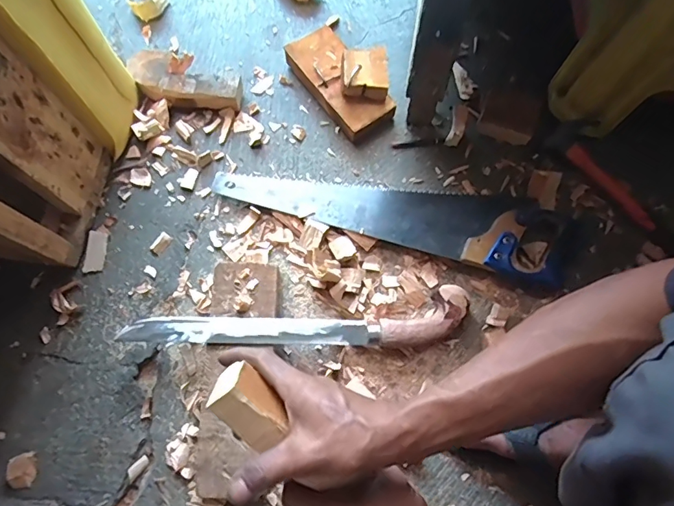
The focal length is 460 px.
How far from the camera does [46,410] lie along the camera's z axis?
1.866 ft

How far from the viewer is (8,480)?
0.544 meters

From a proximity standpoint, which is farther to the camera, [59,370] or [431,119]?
[431,119]

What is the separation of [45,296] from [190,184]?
237 mm

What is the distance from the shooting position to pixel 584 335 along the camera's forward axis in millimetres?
321

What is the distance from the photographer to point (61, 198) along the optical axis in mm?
554

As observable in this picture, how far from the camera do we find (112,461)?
558mm

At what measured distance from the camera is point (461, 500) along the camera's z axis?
54.3 cm

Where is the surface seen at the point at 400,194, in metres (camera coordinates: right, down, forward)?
(0.087, -0.080, 0.629)

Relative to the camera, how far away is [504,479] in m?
0.547

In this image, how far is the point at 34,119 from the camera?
19.46 inches

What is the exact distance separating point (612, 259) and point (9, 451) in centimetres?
80.2

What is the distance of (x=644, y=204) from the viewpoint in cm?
63.3

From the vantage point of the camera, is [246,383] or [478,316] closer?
[246,383]

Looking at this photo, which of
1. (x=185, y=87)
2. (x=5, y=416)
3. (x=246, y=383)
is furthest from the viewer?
(x=185, y=87)

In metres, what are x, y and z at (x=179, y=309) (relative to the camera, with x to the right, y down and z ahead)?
(-0.207, 0.074, 0.605)

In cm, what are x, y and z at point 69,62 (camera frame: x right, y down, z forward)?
(-30.8, -21.9, 53.1)

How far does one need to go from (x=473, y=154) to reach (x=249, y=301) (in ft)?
1.234

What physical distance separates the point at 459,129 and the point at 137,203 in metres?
0.467

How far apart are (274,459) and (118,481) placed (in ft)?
1.093

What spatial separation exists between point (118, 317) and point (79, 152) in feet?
0.705

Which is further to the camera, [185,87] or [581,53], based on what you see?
[185,87]

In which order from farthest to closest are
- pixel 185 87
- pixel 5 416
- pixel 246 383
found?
1. pixel 185 87
2. pixel 5 416
3. pixel 246 383
